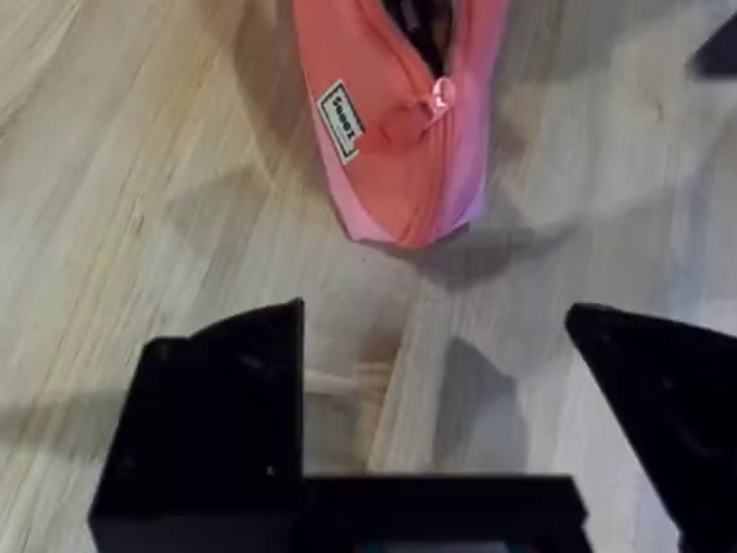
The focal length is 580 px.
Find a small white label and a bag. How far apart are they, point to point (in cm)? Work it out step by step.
Small white label: at (337, 111), depth: about 29.1 cm
Bag: at (398, 87), depth: about 24.7 cm
Gap across the image: about 2.4 cm
Depth gap = 29.1 - 24.7 = 4.4 cm
Straight-line distance = sqrt(gap across the image^2 + depth gap^2) = sqrt(2.4^2 + 4.4^2) = 5.0 cm
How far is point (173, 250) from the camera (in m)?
0.30
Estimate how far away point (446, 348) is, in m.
0.30
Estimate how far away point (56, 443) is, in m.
0.27
